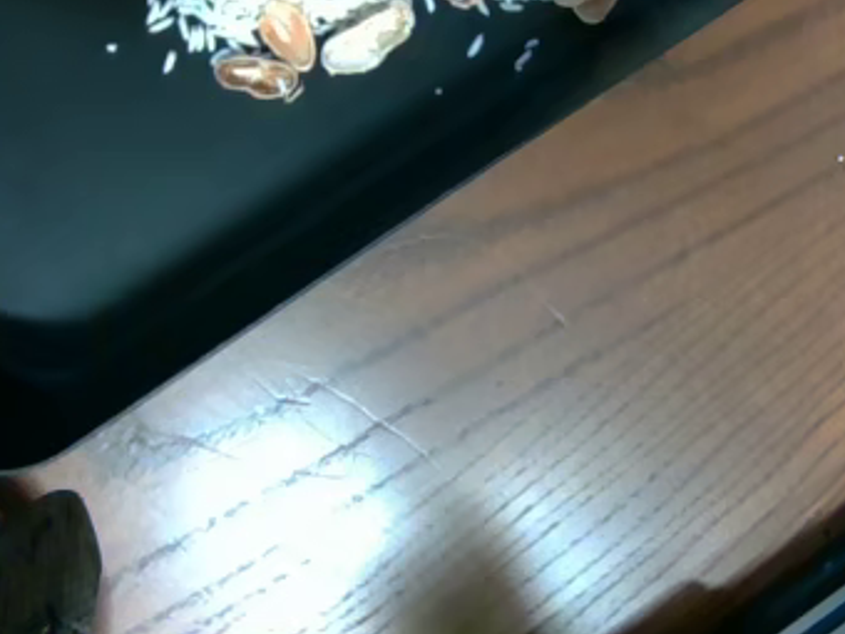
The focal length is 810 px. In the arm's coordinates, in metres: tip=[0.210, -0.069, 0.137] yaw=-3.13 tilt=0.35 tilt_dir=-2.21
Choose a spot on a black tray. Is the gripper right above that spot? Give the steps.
Black tray: pixel (23, 229)
Spot straight below the gripper: (372, 307)
Gap right in the picture ≈ -0.093 m
Gap up in the picture ≈ 0.025 m
Picture right, in the arm's axes = (cos(yaw), sin(yaw)) = (cos(-3.13), sin(-3.13)) = (-1.000, -0.012)
Picture up, in the arm's axes = (-sin(yaw), cos(yaw)) = (0.012, -1.000)
Move = gap right · picture right + gap up · picture up = -0.093 · (-1.000, -0.012) + 0.025 · (0.012, -1.000) = (0.093, -0.024) m
Goal = tip + move = (0.210, -0.069) + (0.093, -0.024) = (0.303, -0.093) m
Length of the move = √(0.093² + (-0.024)²) = 0.096 m
Lined up (within 0.02 m)? 0.096 ≥ 0.02, so no
